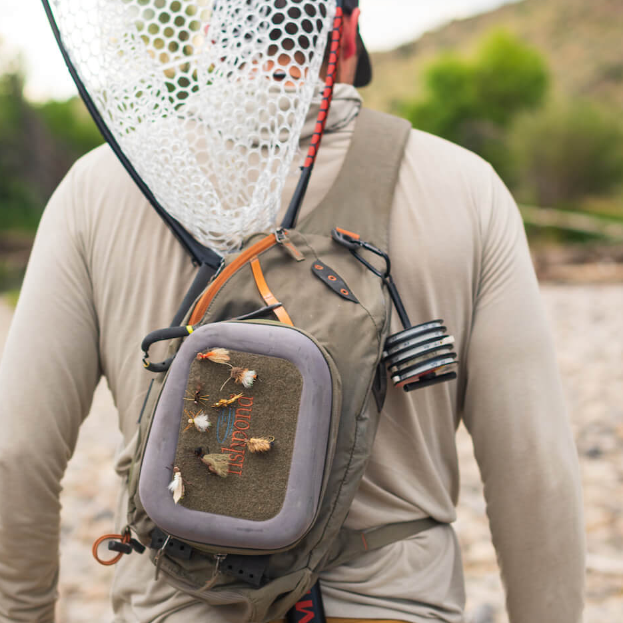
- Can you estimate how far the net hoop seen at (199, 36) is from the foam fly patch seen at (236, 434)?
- 49.2 centimeters.
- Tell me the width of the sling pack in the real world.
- 27.1 centimeters.
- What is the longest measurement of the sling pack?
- 43.1 centimeters.
